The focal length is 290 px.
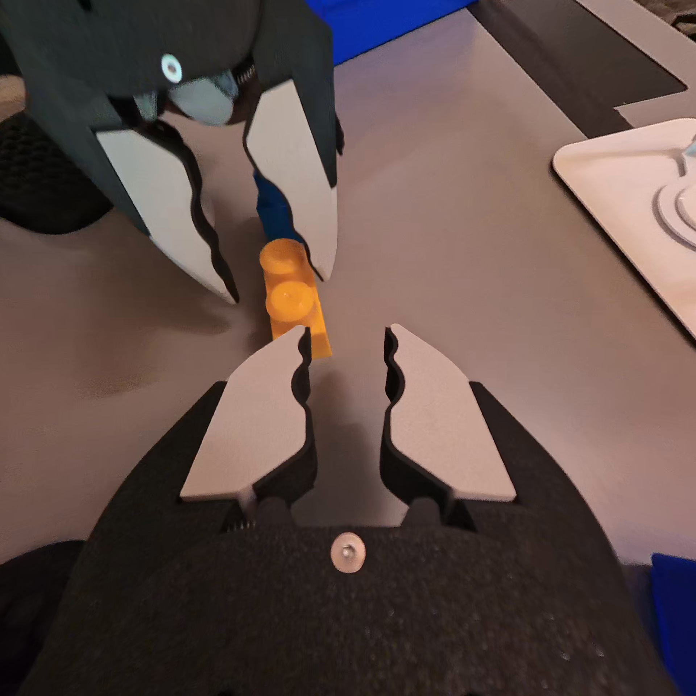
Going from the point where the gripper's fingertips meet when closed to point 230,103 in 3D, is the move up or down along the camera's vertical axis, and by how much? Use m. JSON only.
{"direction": "up", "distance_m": 0.098}

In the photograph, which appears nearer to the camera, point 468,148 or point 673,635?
point 673,635

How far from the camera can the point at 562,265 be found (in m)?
0.224

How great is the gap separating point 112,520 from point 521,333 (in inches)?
8.93

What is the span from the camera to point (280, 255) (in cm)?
17.0

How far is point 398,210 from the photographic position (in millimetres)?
254

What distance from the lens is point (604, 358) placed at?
19.4 centimetres

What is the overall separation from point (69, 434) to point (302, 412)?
0.671ft

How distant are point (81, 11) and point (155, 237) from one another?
0.070 metres

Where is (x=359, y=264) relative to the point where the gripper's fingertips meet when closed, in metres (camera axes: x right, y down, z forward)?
(0.009, -0.058, 0.089)

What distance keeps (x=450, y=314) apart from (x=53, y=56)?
0.216 metres

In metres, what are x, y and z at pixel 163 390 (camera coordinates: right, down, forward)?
(-0.126, 0.029, 0.200)

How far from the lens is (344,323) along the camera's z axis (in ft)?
0.701

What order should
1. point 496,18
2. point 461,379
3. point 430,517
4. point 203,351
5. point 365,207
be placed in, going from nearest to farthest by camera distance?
point 430,517
point 461,379
point 203,351
point 365,207
point 496,18

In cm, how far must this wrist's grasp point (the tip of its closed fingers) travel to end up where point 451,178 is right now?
21.2

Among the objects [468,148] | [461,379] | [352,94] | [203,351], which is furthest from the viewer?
[352,94]

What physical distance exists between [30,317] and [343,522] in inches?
11.03

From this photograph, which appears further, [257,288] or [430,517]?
[257,288]

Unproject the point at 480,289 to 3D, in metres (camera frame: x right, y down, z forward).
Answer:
(0.099, -0.044, 0.219)

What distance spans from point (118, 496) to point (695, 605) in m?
0.202

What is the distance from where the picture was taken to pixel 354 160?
0.924 ft

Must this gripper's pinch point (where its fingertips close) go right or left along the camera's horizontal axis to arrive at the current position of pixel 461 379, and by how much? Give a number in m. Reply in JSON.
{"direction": "right", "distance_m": 0.037}

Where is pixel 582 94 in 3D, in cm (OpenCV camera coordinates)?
(24.4, -26.3, 30.3)

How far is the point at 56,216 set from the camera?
9.93 inches

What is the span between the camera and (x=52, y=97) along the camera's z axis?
0.099 metres

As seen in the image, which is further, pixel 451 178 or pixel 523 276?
pixel 451 178

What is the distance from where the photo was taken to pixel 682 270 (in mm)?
212
